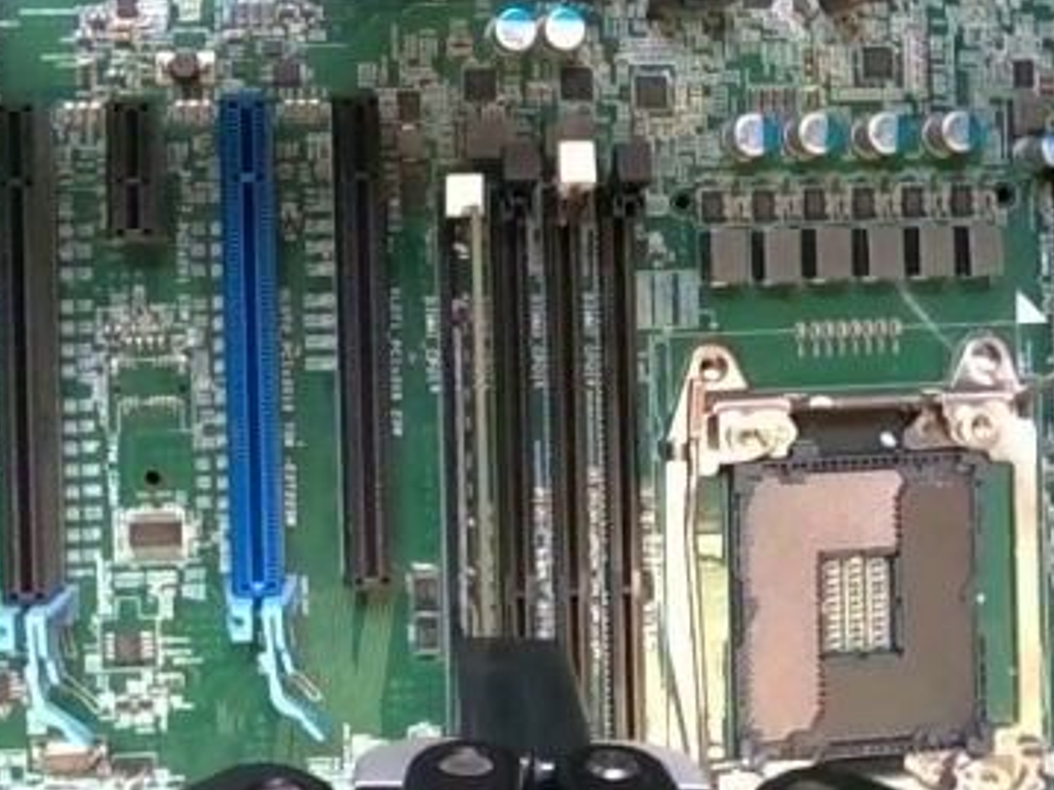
> Any idea how wide the empty CPU socket is? Measure in mm.
49
